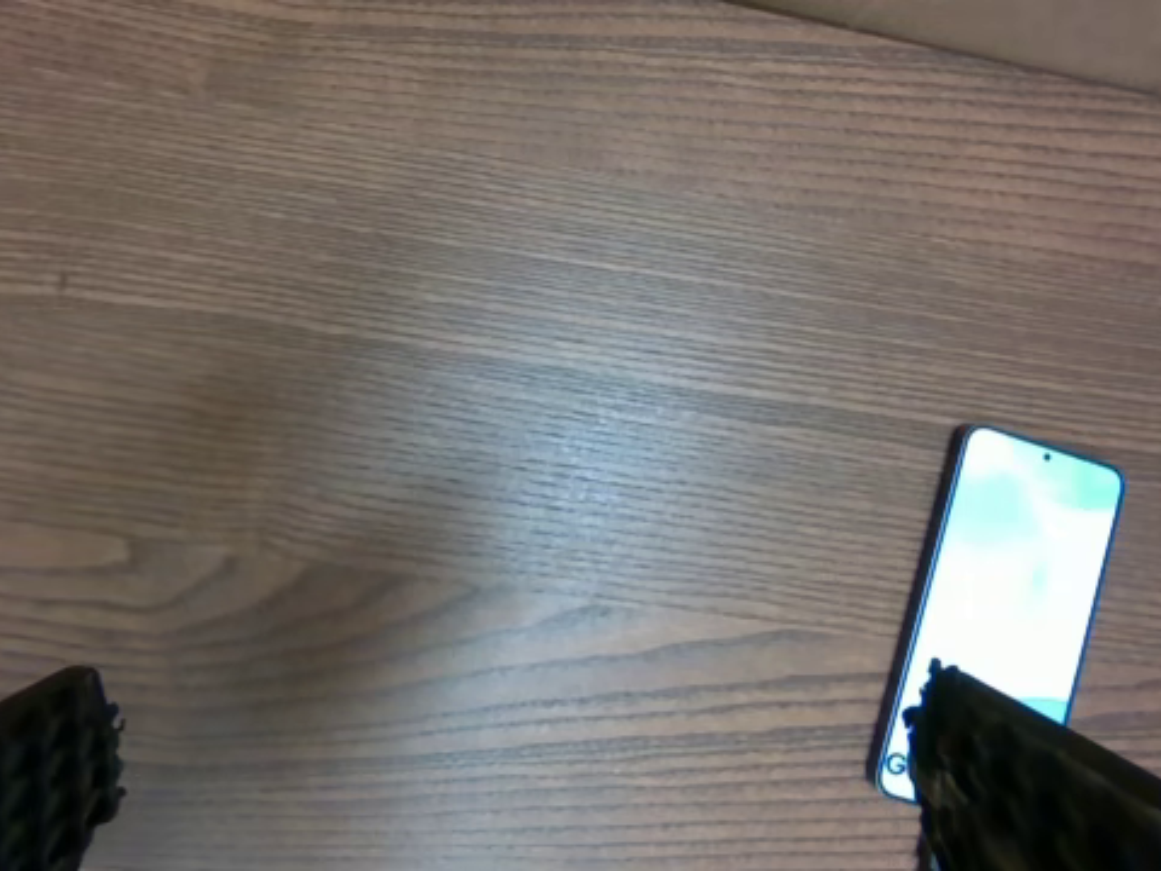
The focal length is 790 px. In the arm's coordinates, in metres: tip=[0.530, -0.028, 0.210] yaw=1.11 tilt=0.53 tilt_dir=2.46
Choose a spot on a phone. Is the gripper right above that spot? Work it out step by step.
Phone: pixel (1014, 560)
Where the gripper would land: (419, 554)
Offset right in the picture ≈ 0.246 m
Offset up in the picture ≈ -0.001 m
Picture right, in the arm's axes = (cos(yaw), sin(yaw)) = (cos(1.11), sin(1.11)) = (0.445, 0.896)
Picture up, in the arm's axes = (-sin(yaw), cos(yaw)) = (-0.896, 0.445)
Move = offset right · picture right + offset up · picture up = 0.246 · (0.445, 0.896) + (-0.001) · (-0.896, 0.445) = (0.110, 0.220) m
Target = tip + move = (0.530, -0.028) + (0.110, 0.220) = (0.640, 0.192) m
Distance to move = √(0.110² + 0.220²) = 0.246 m
Lined up (within 0.02 m)? 0.246 ≥ 0.02, so no
